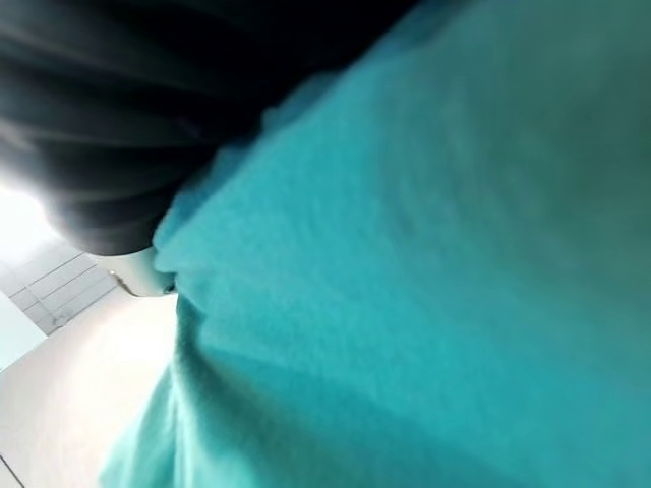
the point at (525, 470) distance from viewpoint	6.3 cm.
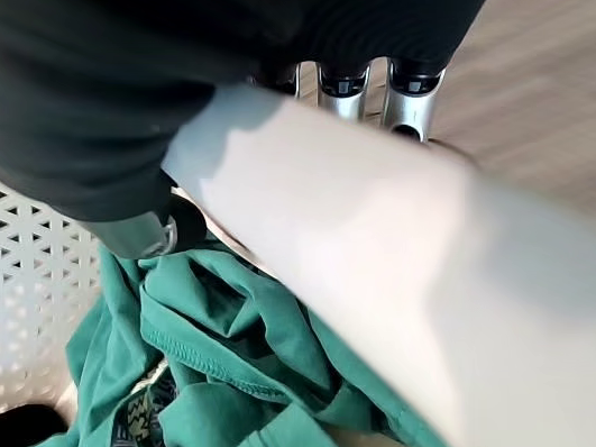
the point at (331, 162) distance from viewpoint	6.8 cm.
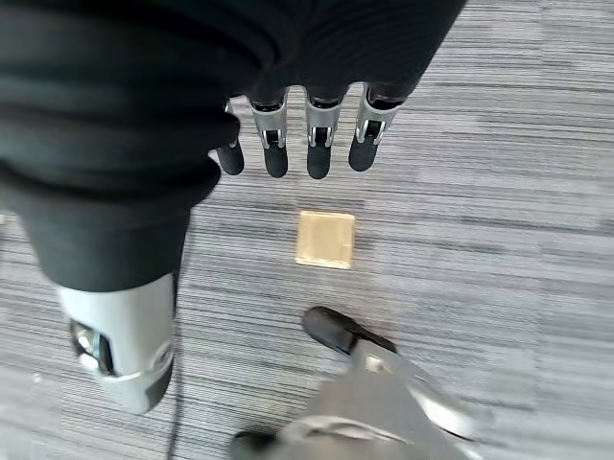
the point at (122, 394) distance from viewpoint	7.9 cm.
